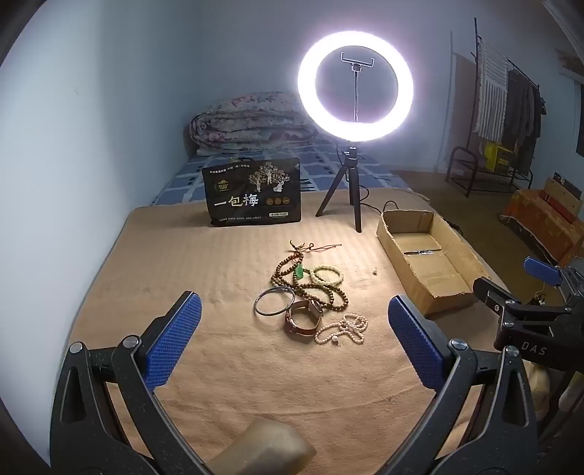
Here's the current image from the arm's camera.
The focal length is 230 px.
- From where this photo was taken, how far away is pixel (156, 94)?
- ~684 mm
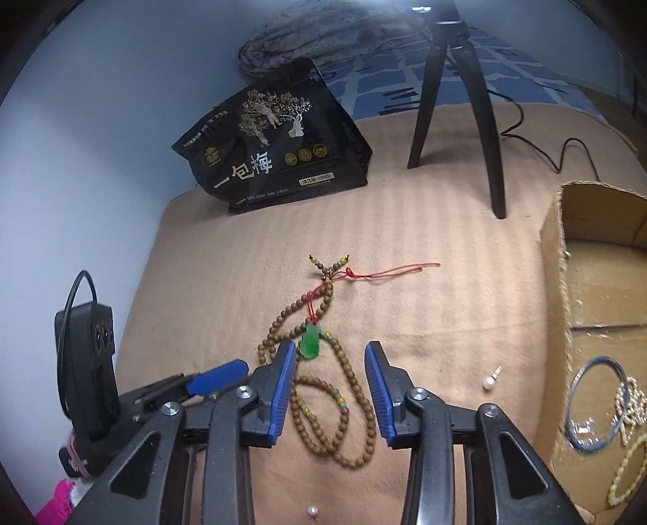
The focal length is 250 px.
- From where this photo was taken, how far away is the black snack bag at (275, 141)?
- ~256 mm
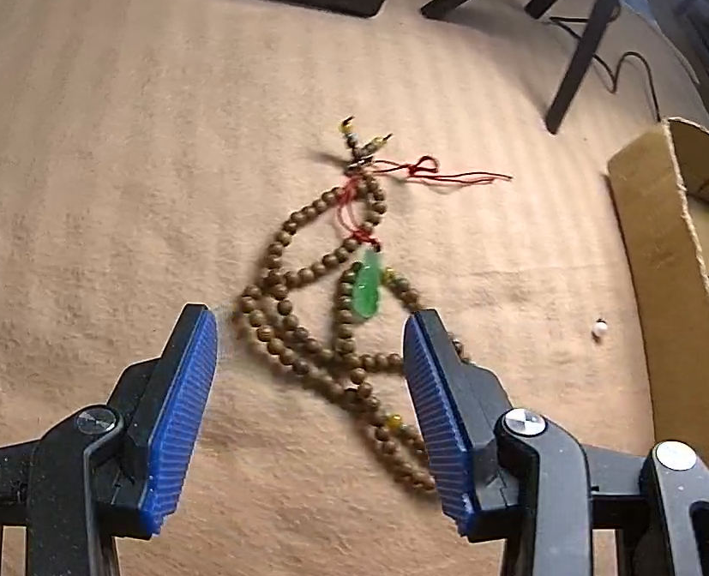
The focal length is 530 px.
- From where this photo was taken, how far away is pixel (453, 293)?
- ~256 mm
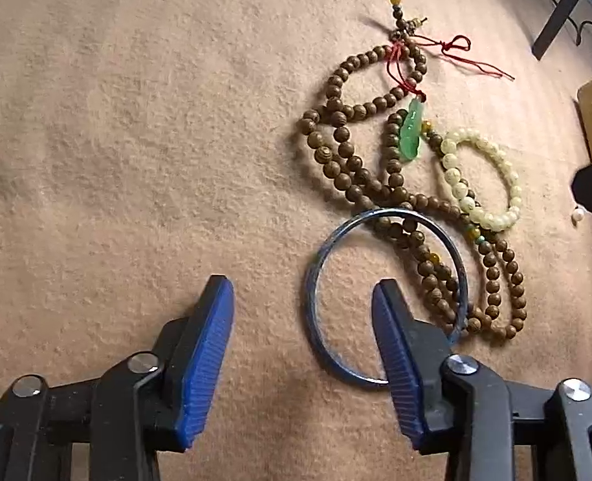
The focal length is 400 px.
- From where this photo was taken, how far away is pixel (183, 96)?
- ~142 mm
